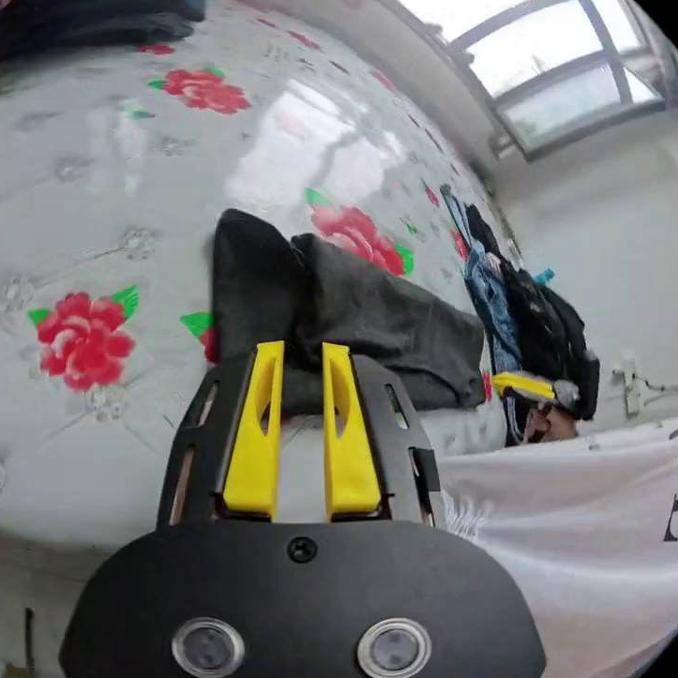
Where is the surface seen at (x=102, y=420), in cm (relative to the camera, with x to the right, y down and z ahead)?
(-16.3, 5.7, 13.0)

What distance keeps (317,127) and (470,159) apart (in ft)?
6.452

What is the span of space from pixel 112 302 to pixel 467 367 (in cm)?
53.9

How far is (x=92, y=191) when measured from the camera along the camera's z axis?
149 mm

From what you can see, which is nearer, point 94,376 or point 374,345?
point 94,376

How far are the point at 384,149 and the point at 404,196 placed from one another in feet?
0.517

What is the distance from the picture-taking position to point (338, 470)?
0.068 m

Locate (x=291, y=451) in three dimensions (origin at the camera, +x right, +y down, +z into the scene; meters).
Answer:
(-0.042, 0.103, 0.225)

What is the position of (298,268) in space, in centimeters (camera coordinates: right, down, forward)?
(-3.8, -6.8, 24.7)

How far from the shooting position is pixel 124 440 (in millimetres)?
137

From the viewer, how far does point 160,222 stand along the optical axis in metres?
0.192

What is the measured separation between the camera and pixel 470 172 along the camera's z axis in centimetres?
150.9

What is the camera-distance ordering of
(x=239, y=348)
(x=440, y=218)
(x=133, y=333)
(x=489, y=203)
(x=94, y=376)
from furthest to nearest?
(x=489, y=203) > (x=440, y=218) > (x=239, y=348) > (x=133, y=333) > (x=94, y=376)

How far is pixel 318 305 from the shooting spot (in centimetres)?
24.2

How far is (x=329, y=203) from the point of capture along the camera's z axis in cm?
35.4

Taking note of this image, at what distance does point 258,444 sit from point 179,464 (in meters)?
0.024

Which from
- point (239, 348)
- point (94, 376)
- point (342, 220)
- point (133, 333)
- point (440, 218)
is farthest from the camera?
point (440, 218)

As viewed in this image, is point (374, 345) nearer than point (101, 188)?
No

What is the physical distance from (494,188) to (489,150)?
1.106 ft

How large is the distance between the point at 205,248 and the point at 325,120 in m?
0.432

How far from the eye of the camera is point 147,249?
0.181m

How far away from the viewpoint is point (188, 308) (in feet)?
0.647

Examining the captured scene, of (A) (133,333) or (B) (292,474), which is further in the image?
(B) (292,474)
